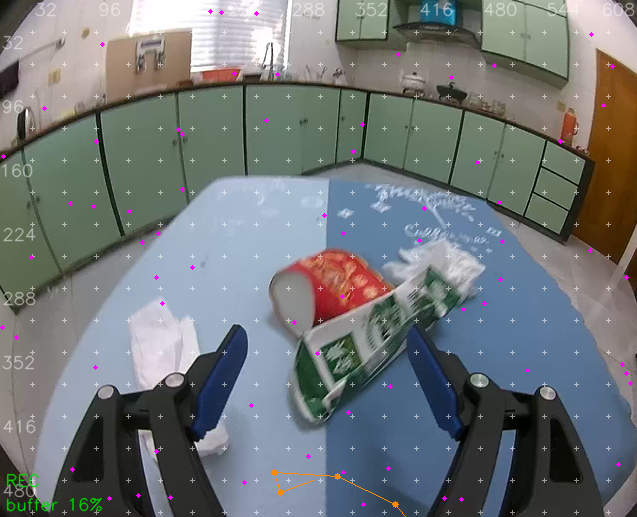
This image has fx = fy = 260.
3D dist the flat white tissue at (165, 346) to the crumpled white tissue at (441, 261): 235 millimetres.
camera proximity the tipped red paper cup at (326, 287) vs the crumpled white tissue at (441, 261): The tipped red paper cup.
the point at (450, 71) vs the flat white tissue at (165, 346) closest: The flat white tissue at (165, 346).
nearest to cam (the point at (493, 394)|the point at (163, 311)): The point at (493, 394).
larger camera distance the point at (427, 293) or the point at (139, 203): The point at (139, 203).
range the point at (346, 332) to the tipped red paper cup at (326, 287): 35 millimetres.
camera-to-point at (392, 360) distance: 166 millimetres.
